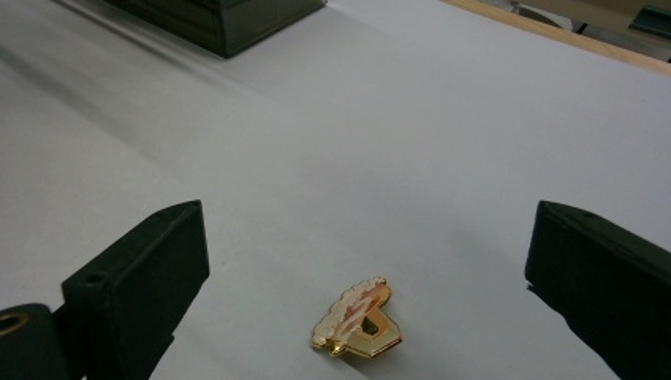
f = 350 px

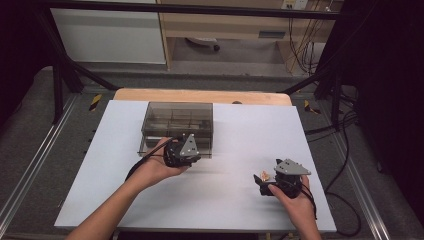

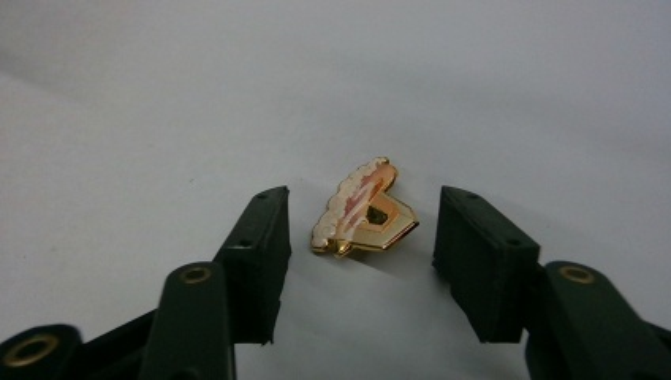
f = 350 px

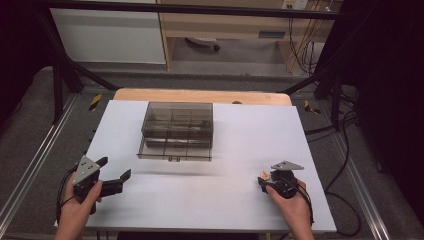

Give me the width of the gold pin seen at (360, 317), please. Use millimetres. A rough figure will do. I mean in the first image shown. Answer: 30 millimeters
